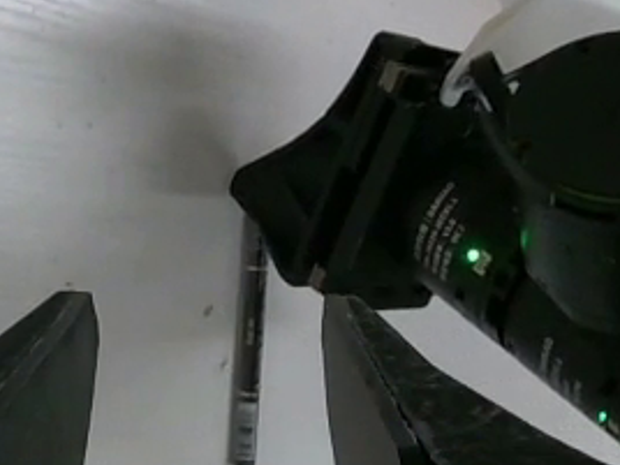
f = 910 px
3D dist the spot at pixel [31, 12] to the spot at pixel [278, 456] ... 23 cm
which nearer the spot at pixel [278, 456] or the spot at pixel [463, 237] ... the spot at pixel [463, 237]
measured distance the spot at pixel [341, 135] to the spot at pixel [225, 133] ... 8 cm
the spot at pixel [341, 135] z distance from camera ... 34 cm
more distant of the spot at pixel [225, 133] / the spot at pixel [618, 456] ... the spot at pixel [618, 456]
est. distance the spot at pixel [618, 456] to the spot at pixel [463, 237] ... 44 cm
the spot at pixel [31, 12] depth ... 33 cm
